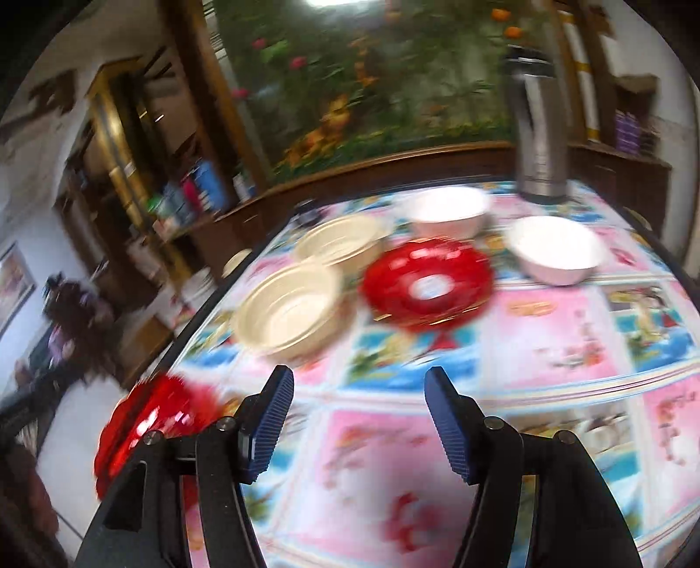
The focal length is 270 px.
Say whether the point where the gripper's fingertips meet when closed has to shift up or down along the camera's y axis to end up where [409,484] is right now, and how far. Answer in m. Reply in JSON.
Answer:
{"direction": "down", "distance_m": 0.092}

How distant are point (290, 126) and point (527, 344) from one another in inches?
58.43

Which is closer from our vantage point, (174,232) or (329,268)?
(329,268)

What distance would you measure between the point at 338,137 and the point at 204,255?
1175mm

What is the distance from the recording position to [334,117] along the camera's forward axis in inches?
43.18

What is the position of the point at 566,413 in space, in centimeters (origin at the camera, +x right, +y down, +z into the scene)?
(16.1, 8.7, 14.6)

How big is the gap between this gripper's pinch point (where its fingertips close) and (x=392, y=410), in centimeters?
9.9

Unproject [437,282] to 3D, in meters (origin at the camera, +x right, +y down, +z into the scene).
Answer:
(0.097, -0.022, 0.315)

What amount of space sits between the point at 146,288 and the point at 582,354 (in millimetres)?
4283

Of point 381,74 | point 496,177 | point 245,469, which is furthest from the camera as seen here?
point 381,74

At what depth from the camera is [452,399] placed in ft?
0.284

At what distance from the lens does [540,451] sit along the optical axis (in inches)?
2.32

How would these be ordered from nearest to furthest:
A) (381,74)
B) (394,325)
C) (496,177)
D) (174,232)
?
(394,325), (496,177), (381,74), (174,232)

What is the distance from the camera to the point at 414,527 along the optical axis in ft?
0.415

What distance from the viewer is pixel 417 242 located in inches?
13.38

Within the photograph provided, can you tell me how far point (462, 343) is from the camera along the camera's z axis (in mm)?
237

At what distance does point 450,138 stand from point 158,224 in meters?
2.065

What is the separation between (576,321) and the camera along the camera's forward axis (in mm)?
203

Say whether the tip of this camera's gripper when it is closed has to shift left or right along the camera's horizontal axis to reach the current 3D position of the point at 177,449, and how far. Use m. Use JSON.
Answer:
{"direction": "left", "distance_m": 0.059}

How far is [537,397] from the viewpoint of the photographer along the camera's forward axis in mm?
169

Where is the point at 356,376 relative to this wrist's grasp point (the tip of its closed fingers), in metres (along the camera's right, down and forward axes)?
(-0.002, 0.035, 0.116)

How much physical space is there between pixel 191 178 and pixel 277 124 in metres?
0.825

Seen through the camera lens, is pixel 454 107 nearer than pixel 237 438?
No

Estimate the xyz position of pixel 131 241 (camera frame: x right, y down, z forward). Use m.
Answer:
(-4.163, -1.081, 3.552)

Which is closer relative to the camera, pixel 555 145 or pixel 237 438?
pixel 237 438

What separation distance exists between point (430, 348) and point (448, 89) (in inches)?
51.15

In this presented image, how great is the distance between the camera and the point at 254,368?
0.293m
